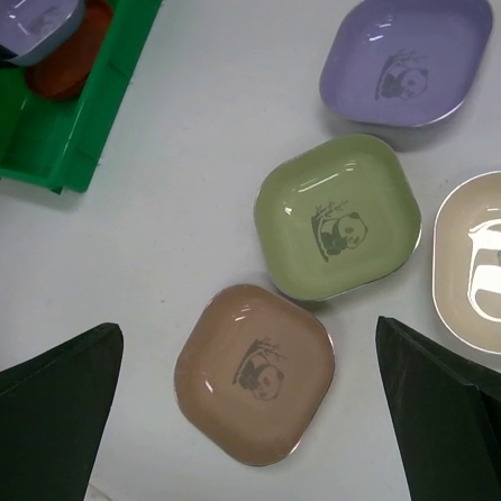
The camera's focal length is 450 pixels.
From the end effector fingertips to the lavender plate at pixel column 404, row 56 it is sixteen inches.
